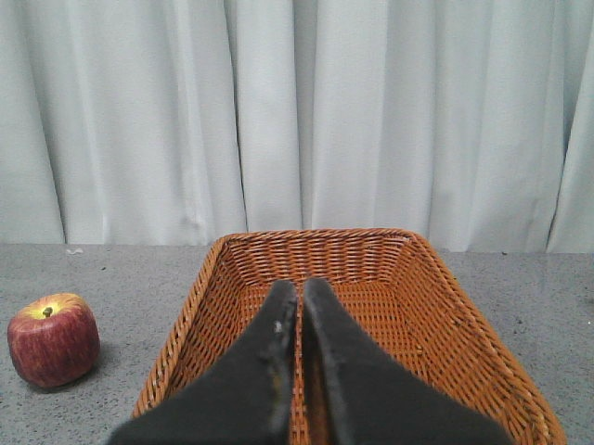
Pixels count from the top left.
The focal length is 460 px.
The offset in depth of the spot at pixel [43, 199] relative to the spot at pixel [263, 297] is 0.165 m.
Between the spot at pixel [34, 258] and the spot at pixel [97, 399], the object deeper in the scene is the spot at pixel [34, 258].
The distance between the camera and the spot at pixel [475, 63] comes out to 0.595 m.
Seen from the camera, the spot at pixel [277, 97] lies at a depth of 0.599 m.
Measured from the camera, the spot at pixel [214, 336] is 0.399 m away.
Straight-line distance, the spot at pixel [43, 199] to the spot at pixel [475, 63]: 0.631 m.
The spot at pixel [214, 336] and the spot at pixel [277, 97] sit about 0.327 m from each other.
